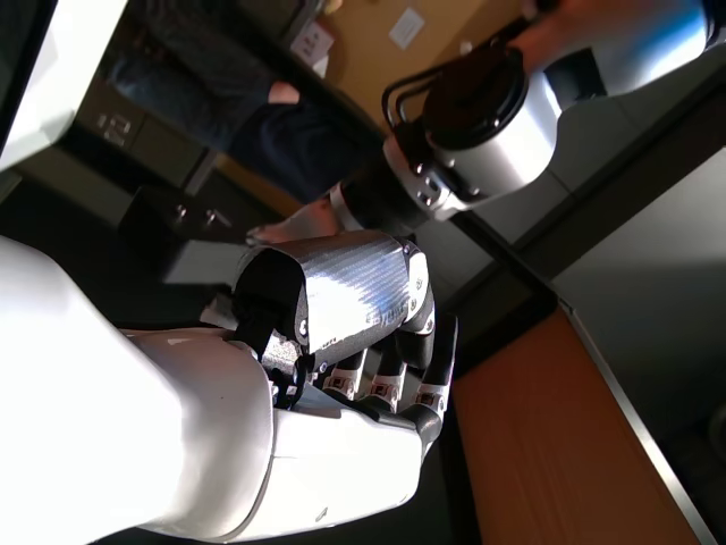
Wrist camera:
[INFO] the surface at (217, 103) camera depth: 57.6in
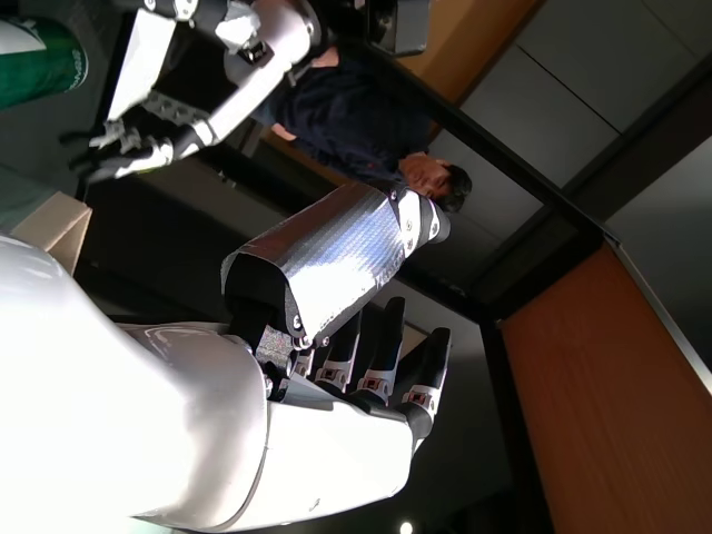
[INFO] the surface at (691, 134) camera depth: 74.6in
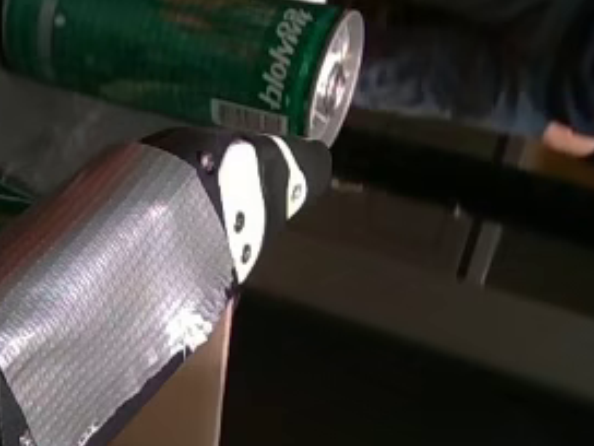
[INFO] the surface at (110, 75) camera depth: 12.8in
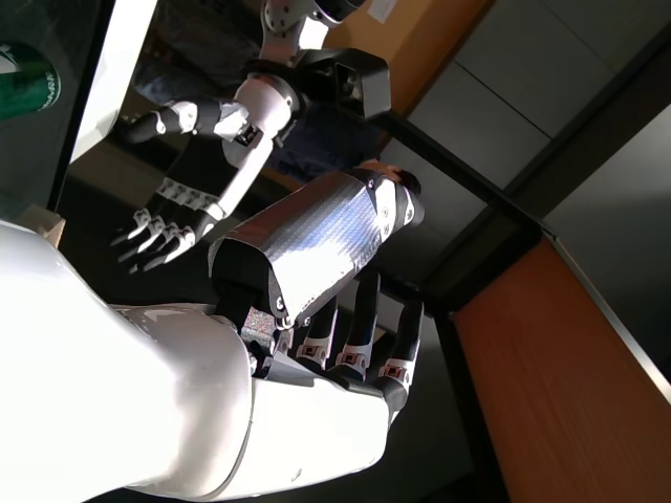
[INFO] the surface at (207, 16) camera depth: 57.7in
